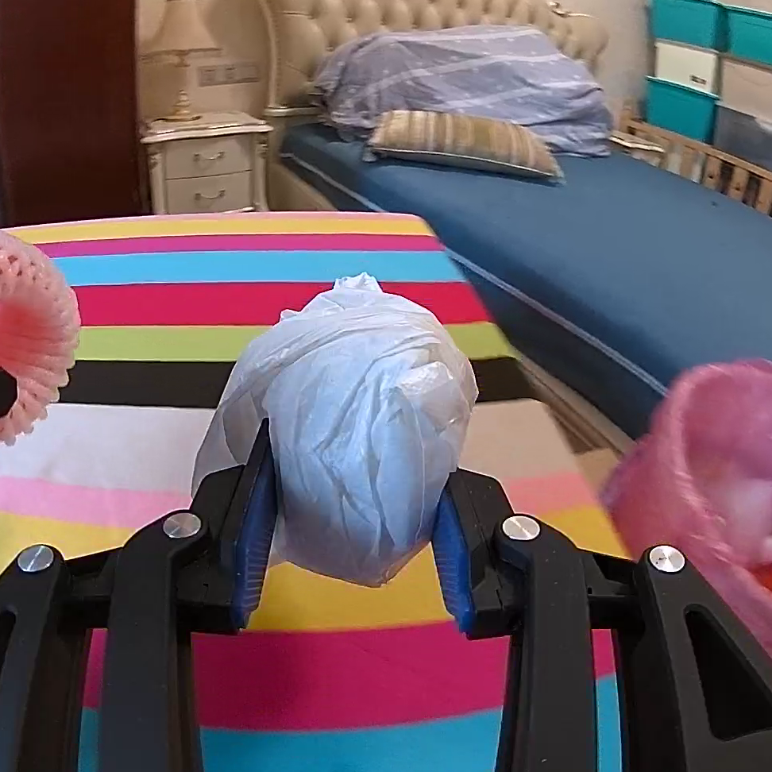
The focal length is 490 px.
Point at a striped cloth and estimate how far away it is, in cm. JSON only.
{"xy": [351, 702], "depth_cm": 12.9}
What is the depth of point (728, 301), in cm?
70.4
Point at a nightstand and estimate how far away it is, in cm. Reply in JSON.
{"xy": [206, 164], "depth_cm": 161.0}
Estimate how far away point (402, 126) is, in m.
1.286
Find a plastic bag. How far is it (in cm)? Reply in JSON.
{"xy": [364, 391], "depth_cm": 9.6}
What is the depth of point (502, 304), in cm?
86.2
